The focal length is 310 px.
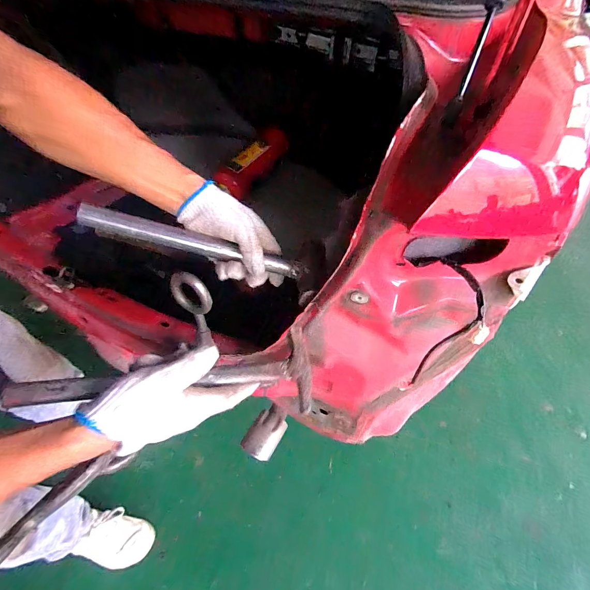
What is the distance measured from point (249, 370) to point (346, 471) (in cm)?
82.7

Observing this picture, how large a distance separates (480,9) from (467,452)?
44.16 inches

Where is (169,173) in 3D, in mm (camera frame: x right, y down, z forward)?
(-153, -147, 378)

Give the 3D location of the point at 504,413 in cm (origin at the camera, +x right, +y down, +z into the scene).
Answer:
(74.3, 42.2, 110.4)

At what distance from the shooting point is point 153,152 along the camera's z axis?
0.37m

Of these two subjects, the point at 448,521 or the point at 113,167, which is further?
the point at 448,521

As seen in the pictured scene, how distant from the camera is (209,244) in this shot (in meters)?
0.40

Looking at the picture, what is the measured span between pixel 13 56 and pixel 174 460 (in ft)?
3.42

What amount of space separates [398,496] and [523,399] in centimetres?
60.9

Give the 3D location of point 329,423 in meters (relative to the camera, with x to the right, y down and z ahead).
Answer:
(0.072, 0.266, 0.642)

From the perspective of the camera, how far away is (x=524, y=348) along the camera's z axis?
48.55 inches

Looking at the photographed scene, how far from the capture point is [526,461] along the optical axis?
1.01 metres

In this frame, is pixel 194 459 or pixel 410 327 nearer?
pixel 410 327

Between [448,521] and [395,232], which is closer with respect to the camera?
[395,232]

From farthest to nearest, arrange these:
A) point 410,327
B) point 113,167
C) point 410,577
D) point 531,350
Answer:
point 531,350 > point 410,577 > point 410,327 > point 113,167

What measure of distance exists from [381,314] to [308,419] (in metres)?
0.39

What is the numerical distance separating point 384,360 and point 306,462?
731mm

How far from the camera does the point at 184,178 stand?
1.256 ft

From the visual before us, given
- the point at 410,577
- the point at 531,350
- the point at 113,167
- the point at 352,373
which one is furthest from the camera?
the point at 531,350

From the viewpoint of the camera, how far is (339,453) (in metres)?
1.04

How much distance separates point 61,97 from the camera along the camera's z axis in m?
0.33

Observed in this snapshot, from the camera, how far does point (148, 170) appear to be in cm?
37.3

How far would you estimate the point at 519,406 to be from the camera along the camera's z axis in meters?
1.12
